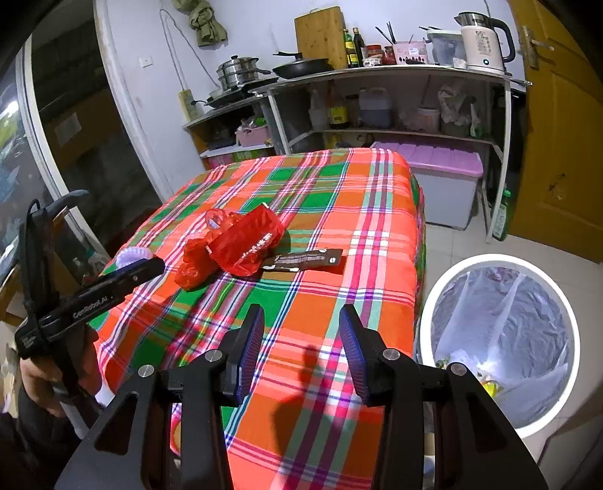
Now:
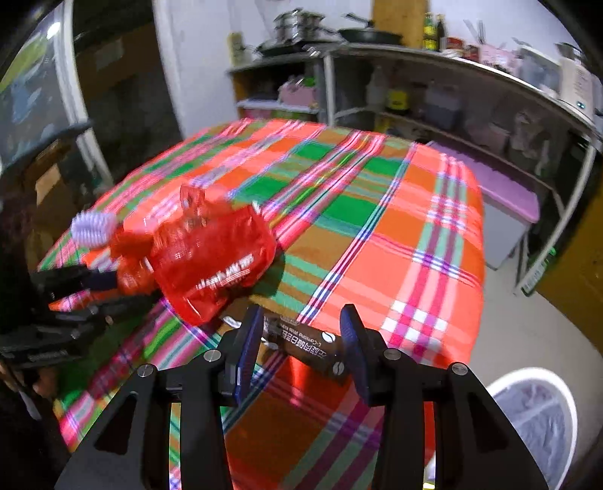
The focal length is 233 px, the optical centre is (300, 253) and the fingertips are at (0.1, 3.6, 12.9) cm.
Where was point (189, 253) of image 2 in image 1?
[233, 237]
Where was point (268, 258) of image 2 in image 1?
[280, 232]
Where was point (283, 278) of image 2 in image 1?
[291, 241]
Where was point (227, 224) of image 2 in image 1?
[251, 218]
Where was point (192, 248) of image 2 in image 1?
[235, 235]
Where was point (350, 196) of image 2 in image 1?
[315, 192]
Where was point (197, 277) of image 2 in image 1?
[240, 252]
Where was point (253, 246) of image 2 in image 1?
[269, 228]
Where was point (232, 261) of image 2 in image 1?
[259, 238]
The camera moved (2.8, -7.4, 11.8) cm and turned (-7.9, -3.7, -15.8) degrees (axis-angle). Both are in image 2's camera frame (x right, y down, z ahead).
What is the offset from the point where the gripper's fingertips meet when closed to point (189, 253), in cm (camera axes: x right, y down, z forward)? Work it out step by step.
In image 1: (233, 237)
Lens distortion: too large to triangulate
Depth by eye ≈ 14.6 cm
Right of the camera ≈ -7.6 cm
Down from the camera ≈ 0.0 cm
From the fingertips = (right, down, depth) − fingertips = (-7.6, 0.0, 14.6) − (0.1, 3.6, 12.9) = (-7.7, -3.6, 1.7) cm
Between the fingers? no
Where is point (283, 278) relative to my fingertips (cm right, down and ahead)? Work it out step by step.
In image 1: (291, 241)
Lens distortion: small
Corrected for the turn = (291, 241) rotated by (7.9, 3.7, 15.8) degrees = (314, 209)
Parallax in y = 209 − 278 = -69 px
Pixels from centre = 209 − 253 = -44 px
Depth = (focal length × move down − pixels from centre × move ahead) / parallax = (233 × (-7.4) − (-44) × 11.8) / (-69) = (-1724.2 − (-519.2)) / (-69) = -1205 / (-69) = 17.5 cm
Right of the camera = (x − centre x) × depth / focal length = (283 − 300) × 17.5 / 233 = -1.3 cm
Down from the camera = (y − centre y) × depth / focal length = (278 − 253) × 17.5 / 233 = 1.9 cm
From the fingertips = (right, down, depth) − fingertips = (-1.3, 1.9, 17.5) − (0.1, 3.6, 12.9) = (-1.4, -1.7, 4.6) cm
Between the fingers? no
